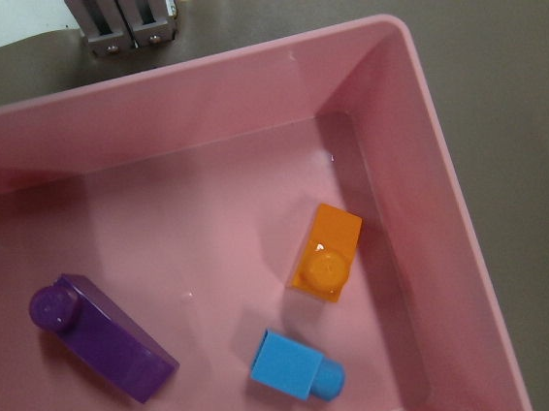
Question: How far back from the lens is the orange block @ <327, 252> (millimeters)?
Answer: 268 millimeters

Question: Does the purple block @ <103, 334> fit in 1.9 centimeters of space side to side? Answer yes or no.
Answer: no

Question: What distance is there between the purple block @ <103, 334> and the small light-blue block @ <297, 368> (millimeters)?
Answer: 124 millimeters

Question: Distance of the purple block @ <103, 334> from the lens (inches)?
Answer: 11.2 inches

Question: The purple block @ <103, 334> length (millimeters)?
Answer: 97 millimeters

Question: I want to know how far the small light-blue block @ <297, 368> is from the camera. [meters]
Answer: 0.282 meters

